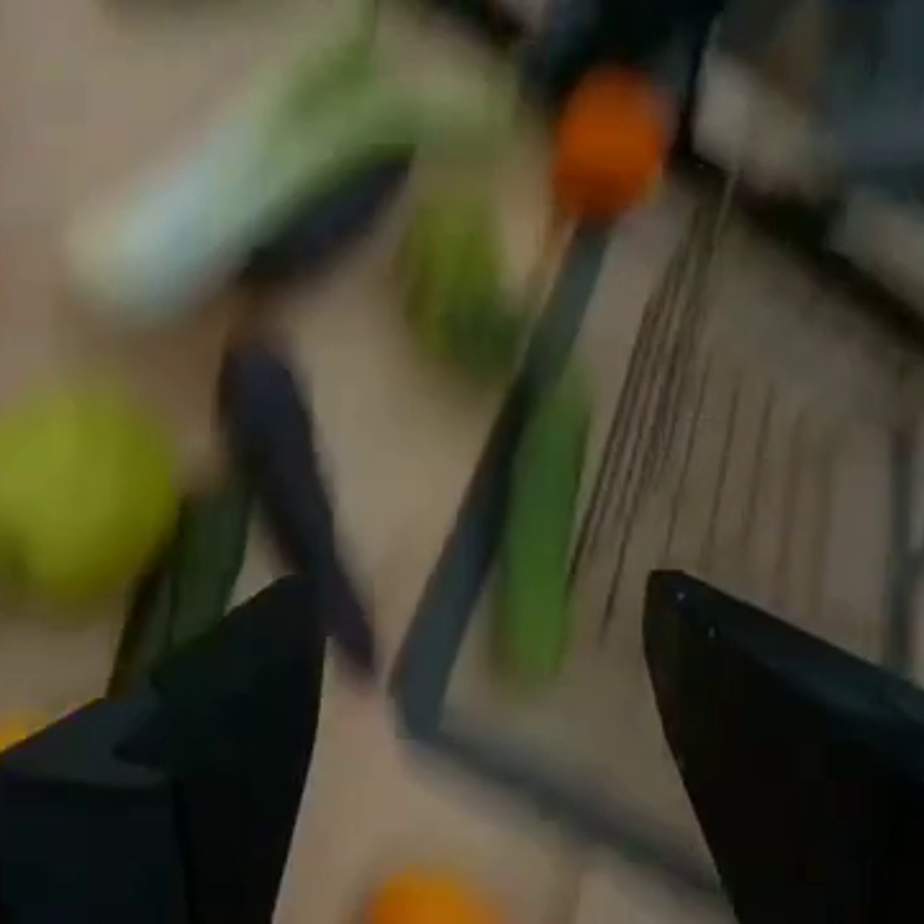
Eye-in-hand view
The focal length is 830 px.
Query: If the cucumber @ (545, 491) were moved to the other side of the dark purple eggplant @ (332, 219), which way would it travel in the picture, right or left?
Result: Left
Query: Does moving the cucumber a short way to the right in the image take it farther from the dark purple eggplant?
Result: Yes
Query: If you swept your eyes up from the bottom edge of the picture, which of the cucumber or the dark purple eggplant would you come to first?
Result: The cucumber
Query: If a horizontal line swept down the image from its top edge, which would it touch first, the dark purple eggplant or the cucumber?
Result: The dark purple eggplant
